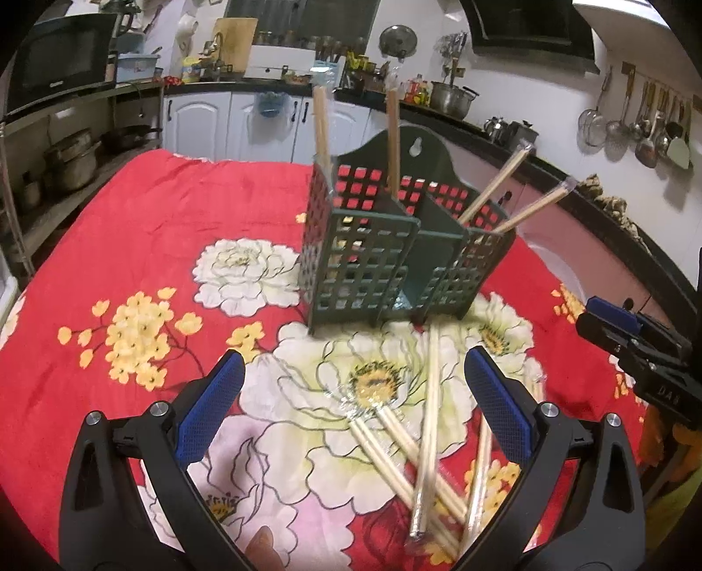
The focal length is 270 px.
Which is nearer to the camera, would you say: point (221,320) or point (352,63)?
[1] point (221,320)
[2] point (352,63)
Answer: [1]
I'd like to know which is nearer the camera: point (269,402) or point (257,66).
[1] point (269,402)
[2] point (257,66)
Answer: [1]
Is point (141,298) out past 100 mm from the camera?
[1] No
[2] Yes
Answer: [2]
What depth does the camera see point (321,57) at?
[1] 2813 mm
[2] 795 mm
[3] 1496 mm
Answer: [3]
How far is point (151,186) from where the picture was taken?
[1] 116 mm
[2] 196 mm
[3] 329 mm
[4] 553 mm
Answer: [3]
